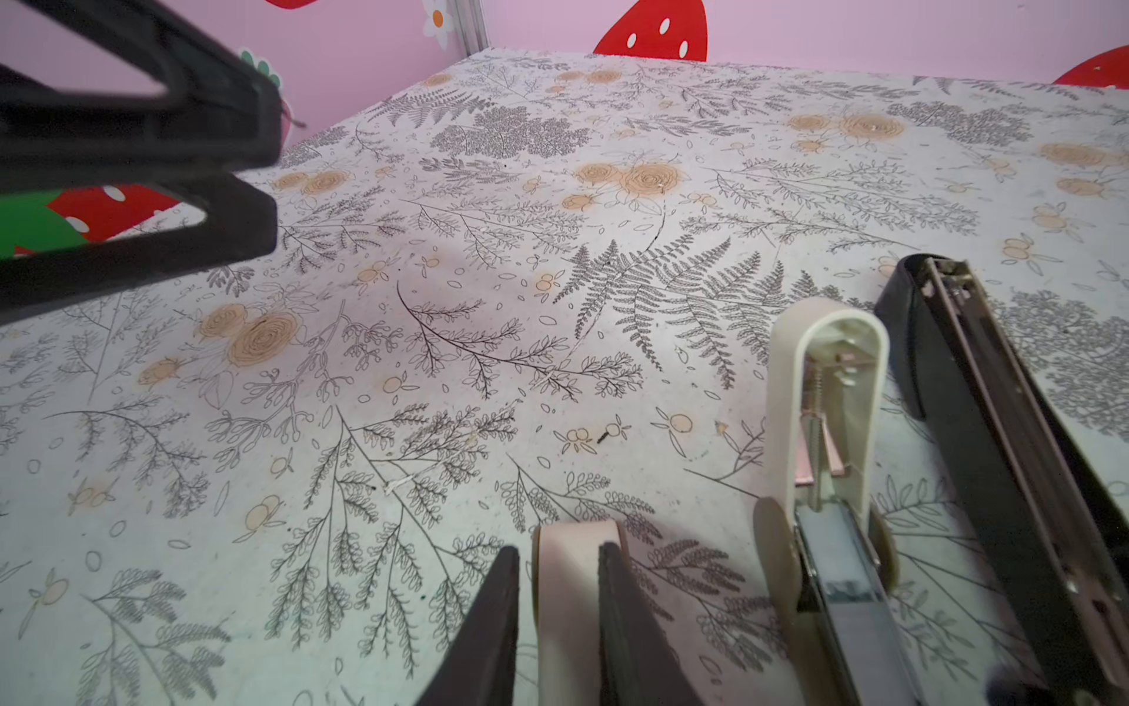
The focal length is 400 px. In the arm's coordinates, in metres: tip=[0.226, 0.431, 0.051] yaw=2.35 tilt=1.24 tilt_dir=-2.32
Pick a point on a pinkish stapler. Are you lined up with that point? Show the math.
Pinkish stapler: at (577, 610)
Spot straight below the gripper: (558, 580)
Gap right in the image ≈ 0.005 m
Gap up in the image ≈ -0.006 m
Image right, in the arm's axes = (cos(yaw), sin(yaw)) = (cos(2.35), sin(2.35)) = (-0.703, 0.711)
Image up, in the arm's axes = (-sin(yaw), cos(yaw)) = (-0.711, -0.703)
Move = gap right * image right + gap up * image up = 0.005 * (-0.703, 0.711) + (-0.006) * (-0.711, -0.703) = (0.001, 0.008) m
Goal = tip + move = (0.226, 0.431) + (0.001, 0.008) = (0.227, 0.439) m
Length of the move = sqrt(0.001^2 + 0.008^2) = 0.008 m
Lined up (within 0.02 m)? 0.008 < 0.02, so yes
